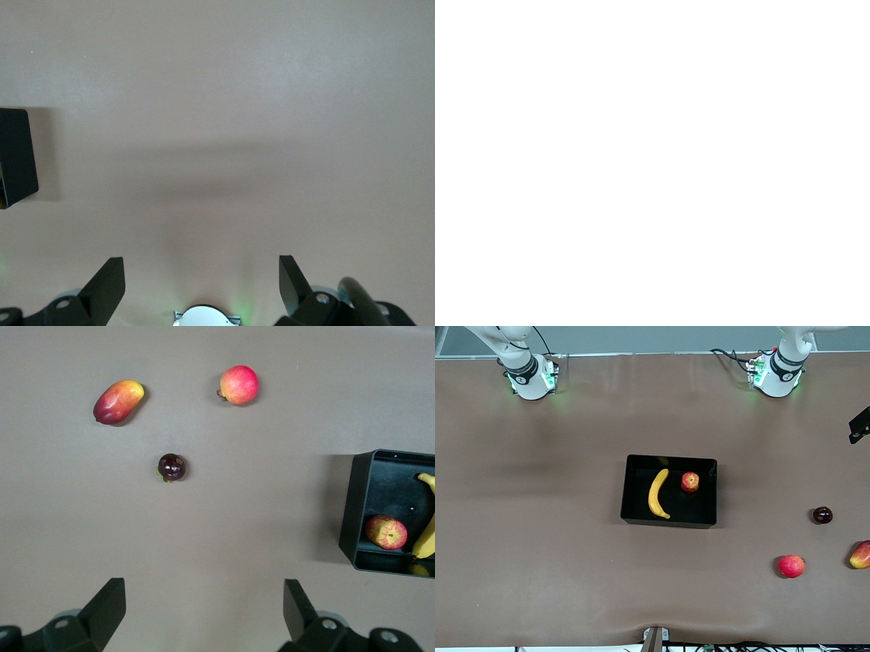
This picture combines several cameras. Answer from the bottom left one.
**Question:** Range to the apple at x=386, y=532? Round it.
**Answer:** about 55 cm

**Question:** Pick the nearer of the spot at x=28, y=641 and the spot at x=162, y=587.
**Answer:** the spot at x=28, y=641

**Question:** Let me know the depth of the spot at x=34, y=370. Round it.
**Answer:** about 62 cm

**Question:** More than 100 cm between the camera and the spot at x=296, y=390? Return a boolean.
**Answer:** false

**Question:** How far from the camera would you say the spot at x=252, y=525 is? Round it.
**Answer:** about 63 cm

